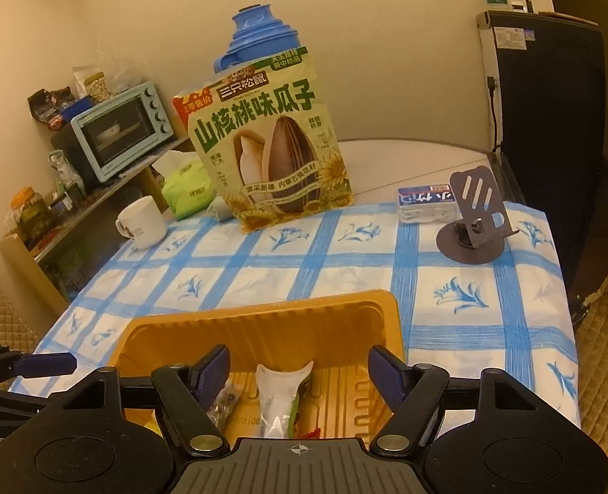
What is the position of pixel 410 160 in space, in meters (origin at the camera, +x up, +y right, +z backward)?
(0.171, 0.206, -0.579)

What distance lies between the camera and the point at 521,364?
0.213 meters

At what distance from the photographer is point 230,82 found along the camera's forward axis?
377mm

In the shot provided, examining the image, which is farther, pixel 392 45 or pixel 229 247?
pixel 392 45

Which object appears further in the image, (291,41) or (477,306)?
(291,41)

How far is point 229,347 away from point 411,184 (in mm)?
386

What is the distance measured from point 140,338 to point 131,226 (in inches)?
13.14

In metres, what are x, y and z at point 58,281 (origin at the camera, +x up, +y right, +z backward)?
(-0.114, -0.965, -0.974)

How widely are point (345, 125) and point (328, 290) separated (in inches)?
34.41

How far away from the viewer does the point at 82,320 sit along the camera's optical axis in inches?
18.02

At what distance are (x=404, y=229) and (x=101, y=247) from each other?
4.577ft

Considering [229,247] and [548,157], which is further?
[548,157]

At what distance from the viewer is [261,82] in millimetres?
381

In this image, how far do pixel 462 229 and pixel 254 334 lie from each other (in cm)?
27.9

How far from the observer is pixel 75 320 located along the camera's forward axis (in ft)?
1.527

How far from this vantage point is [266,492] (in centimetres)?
4.1

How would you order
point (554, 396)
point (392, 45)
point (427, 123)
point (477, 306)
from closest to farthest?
point (554, 396) < point (477, 306) < point (392, 45) < point (427, 123)

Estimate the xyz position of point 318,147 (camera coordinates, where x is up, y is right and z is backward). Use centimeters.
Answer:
(14.2, 2.1, -43.9)

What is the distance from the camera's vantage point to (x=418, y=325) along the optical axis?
0.933ft

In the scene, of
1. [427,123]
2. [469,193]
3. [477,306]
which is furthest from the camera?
[427,123]

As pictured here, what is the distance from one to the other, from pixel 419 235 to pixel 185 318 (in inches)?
11.55

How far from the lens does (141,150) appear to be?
3.902 ft

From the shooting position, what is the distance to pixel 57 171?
1.064m
